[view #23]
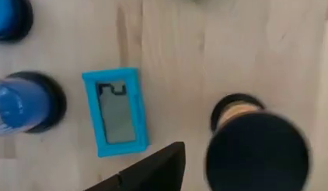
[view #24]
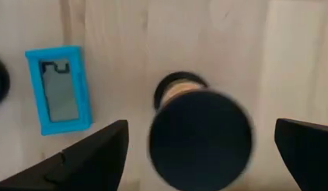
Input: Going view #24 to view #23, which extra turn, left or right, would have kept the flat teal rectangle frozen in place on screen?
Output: Right
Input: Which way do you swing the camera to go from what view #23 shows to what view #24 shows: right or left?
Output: Right
